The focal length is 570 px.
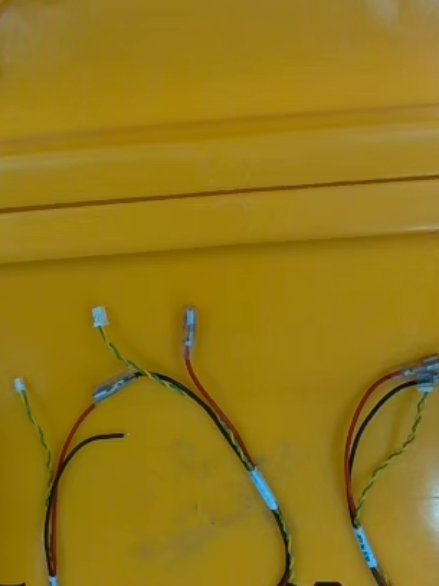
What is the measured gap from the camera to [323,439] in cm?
26.2

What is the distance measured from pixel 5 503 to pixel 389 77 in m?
0.251

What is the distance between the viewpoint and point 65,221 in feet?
0.546

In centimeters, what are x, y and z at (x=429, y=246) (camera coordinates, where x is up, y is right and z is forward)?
(1.8, 8.4, 24.1)

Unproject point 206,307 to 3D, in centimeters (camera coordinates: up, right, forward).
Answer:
(-0.6, -0.6, 24.2)

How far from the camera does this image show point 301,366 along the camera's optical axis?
0.826 ft

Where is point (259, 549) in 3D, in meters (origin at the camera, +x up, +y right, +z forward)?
(-0.126, 0.020, 0.277)

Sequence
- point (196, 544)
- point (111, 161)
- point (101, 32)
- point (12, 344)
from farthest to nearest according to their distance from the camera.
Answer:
point (196, 544), point (12, 344), point (101, 32), point (111, 161)

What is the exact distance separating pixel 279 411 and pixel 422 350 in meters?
0.066

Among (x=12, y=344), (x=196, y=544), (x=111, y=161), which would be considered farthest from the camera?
(x=196, y=544)

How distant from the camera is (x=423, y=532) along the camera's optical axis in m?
0.279

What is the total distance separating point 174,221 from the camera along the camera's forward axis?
0.552ft

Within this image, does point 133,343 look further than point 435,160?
Yes

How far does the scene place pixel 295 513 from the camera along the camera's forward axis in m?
0.272

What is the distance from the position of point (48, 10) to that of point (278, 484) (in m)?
0.222

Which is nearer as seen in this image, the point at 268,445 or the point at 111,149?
the point at 111,149

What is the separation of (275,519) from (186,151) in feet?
0.608

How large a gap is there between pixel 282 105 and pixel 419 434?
0.156 m

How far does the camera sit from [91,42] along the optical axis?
21.2 centimetres

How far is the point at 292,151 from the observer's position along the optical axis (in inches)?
6.53

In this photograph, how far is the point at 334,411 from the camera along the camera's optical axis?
0.848 ft

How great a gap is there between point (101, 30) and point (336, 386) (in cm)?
17.3

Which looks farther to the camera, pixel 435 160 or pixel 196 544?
pixel 196 544
